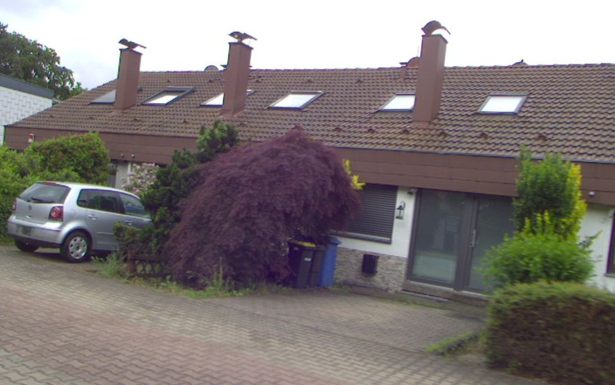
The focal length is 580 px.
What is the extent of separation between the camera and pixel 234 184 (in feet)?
32.1

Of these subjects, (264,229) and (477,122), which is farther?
(477,122)

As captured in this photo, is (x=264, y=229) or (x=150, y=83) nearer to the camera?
(x=264, y=229)

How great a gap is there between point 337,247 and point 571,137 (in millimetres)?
5358

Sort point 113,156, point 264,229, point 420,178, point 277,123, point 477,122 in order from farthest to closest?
1. point 113,156
2. point 277,123
3. point 477,122
4. point 420,178
5. point 264,229

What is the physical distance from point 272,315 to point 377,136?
23.5 ft

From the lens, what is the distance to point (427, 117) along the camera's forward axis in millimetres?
14415

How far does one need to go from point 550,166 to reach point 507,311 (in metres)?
5.05

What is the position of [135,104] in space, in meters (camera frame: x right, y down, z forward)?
(-5.95, -2.90, 19.94)

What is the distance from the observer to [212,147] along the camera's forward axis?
1121 centimetres

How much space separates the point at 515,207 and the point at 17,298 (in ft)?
27.2

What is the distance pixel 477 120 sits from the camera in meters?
14.2

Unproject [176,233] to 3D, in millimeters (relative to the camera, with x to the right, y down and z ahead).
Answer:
(-2388, 715, 10432)

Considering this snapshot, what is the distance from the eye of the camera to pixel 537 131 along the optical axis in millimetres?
12981

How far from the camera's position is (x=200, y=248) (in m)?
9.72

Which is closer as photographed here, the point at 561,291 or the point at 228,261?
the point at 561,291

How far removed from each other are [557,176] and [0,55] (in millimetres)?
62063

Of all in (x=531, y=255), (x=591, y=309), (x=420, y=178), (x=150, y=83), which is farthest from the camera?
(x=150, y=83)

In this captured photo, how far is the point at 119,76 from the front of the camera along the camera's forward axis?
19667 millimetres

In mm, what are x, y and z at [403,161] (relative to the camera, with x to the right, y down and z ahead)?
(2104, -650, 12922)

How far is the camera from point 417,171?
12.7 metres

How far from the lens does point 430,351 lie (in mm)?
6872

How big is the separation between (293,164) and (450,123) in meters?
5.87
